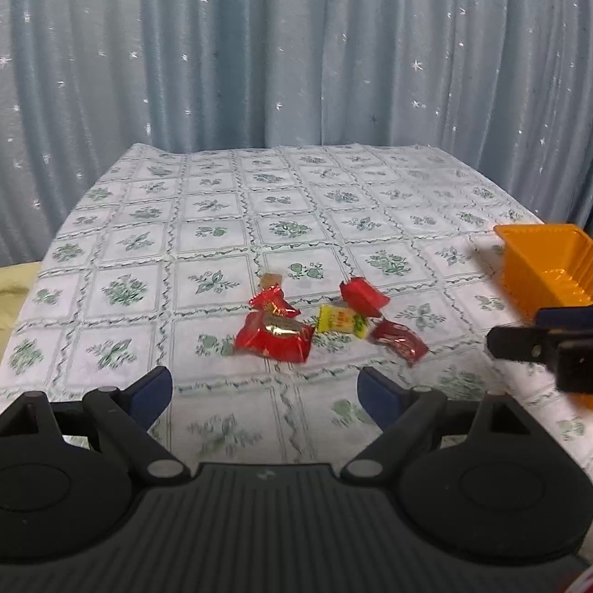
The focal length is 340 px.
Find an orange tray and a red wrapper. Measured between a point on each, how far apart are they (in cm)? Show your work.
Orange tray: pixel (553, 264), depth ≈ 37.0 cm
Red wrapper: pixel (273, 336), depth ≈ 28.0 cm
Difference in the image plane ≈ 43.0 cm
Depth difference = 37.0 - 28.0 = 9.0 cm
Total distance = sqrt(difference in the image plane^2 + depth difference^2) = sqrt(43.0^2 + 9.0^2) = 43.9 cm
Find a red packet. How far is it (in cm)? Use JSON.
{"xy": [397, 336], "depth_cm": 29.0}
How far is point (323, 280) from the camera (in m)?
0.368
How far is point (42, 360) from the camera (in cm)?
28.1
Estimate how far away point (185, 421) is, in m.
0.245
